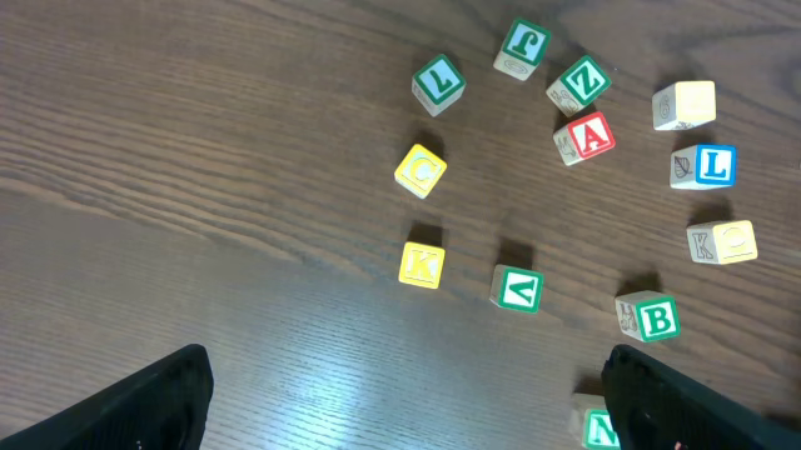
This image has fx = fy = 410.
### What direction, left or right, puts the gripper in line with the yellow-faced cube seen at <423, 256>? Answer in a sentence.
The answer is right.

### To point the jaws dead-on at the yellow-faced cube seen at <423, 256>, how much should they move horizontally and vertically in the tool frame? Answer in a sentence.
It's 1.5 cm to the right and 8.2 cm down.

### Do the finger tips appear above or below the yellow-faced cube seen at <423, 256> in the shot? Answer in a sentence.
The finger tips appear below the yellow-faced cube seen at <423, 256> in the shot.

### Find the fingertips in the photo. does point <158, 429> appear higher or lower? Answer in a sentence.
In the photo, point <158, 429> appears lower than the fingertips.

